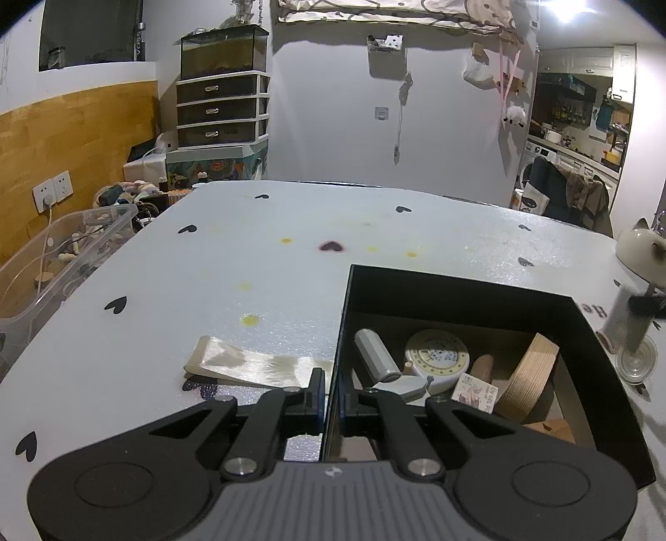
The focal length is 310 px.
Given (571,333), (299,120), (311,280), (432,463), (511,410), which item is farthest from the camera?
(299,120)

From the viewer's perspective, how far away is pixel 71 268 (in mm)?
341

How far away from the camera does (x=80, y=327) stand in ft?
0.811

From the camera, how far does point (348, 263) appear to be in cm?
36.4

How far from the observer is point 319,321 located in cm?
28.2

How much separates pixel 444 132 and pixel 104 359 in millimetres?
1366

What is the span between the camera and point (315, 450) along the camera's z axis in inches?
7.09

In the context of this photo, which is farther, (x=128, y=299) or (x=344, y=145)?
(x=344, y=145)

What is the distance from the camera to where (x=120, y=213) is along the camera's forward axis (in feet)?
1.700

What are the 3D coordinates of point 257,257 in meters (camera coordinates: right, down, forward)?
(-0.091, -0.056, 0.365)

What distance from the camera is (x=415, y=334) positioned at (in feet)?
0.801

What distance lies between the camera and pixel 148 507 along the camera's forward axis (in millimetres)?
41

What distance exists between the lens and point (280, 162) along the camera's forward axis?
125.4cm

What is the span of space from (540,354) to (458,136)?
4.088 ft

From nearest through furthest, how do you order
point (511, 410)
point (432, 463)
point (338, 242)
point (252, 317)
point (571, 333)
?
1. point (432, 463)
2. point (511, 410)
3. point (571, 333)
4. point (252, 317)
5. point (338, 242)

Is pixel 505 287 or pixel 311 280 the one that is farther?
pixel 311 280

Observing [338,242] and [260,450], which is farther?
[338,242]

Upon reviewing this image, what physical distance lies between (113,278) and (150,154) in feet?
3.402

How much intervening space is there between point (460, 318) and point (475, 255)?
0.674 ft

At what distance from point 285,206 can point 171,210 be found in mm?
211

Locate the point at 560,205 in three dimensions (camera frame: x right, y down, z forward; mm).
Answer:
(999, -428, 1040)

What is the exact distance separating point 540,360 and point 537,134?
3.523 metres

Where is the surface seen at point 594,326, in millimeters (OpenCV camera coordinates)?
(335, 30, 291)
